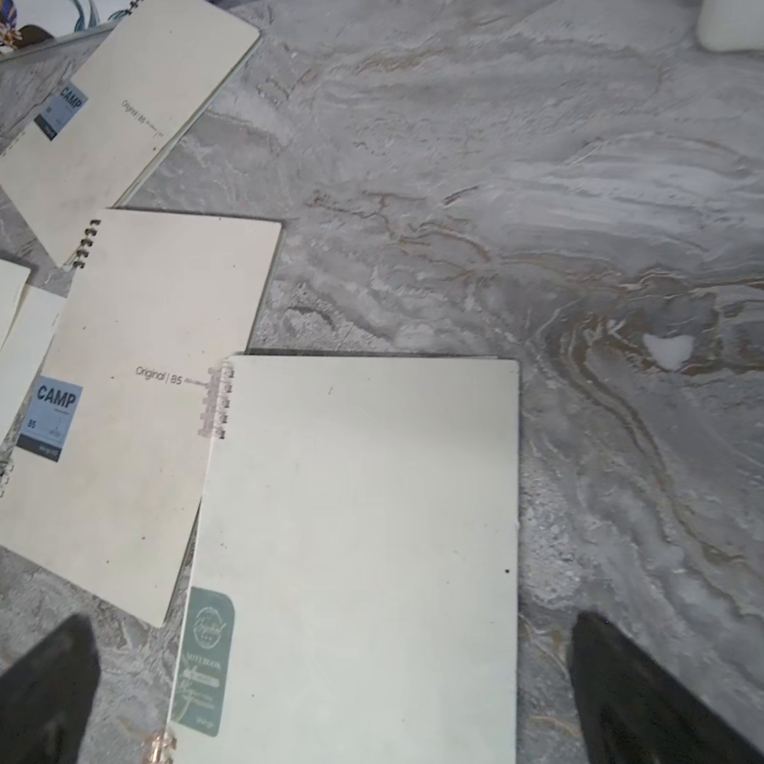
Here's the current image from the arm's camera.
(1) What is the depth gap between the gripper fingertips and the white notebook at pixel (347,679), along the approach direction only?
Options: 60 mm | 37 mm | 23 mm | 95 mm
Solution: 95 mm
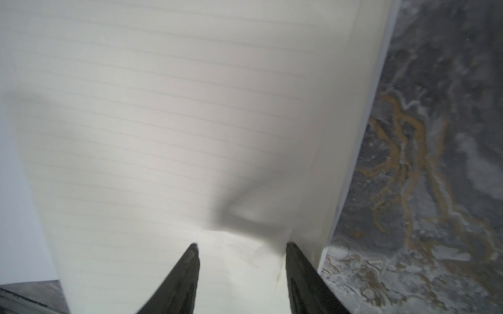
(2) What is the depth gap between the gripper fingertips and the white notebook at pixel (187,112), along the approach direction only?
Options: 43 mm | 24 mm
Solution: 24 mm
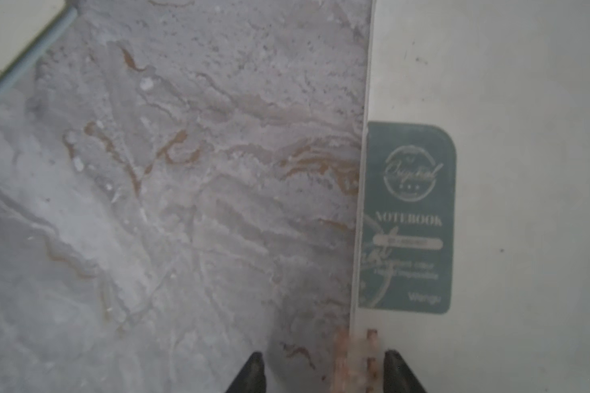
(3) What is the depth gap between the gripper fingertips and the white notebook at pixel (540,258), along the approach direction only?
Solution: 21 mm
